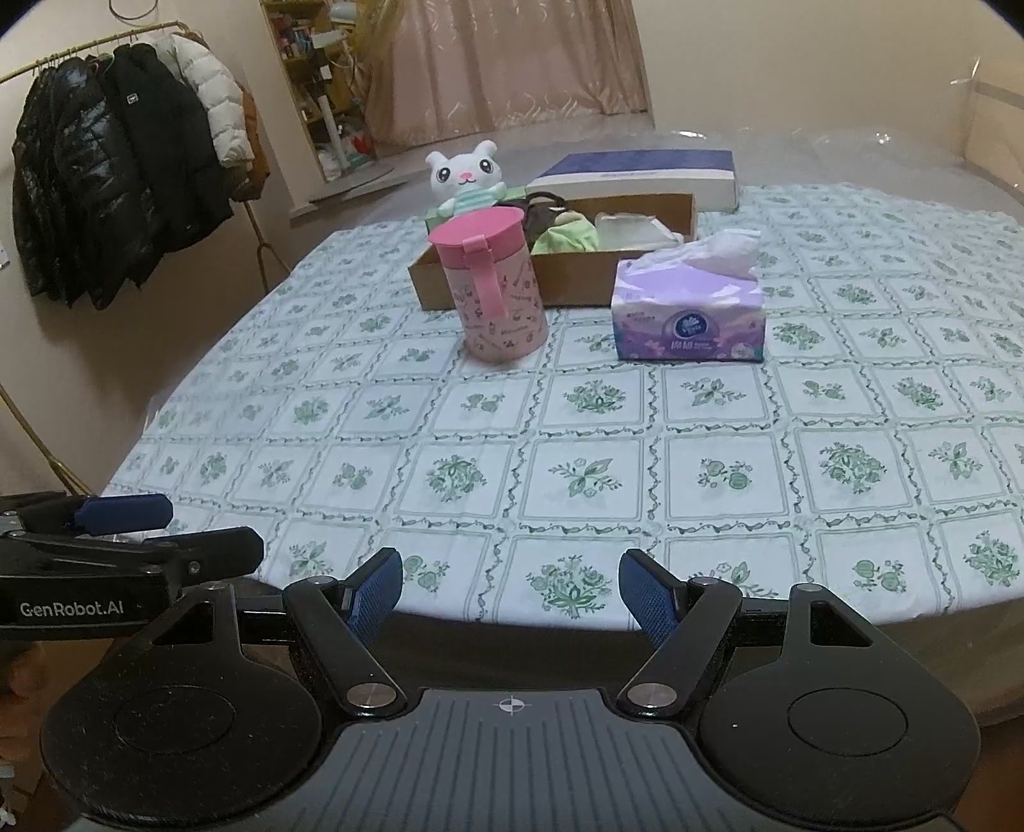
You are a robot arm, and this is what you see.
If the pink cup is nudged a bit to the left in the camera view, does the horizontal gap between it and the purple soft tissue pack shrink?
no

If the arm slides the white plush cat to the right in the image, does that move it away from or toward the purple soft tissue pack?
toward

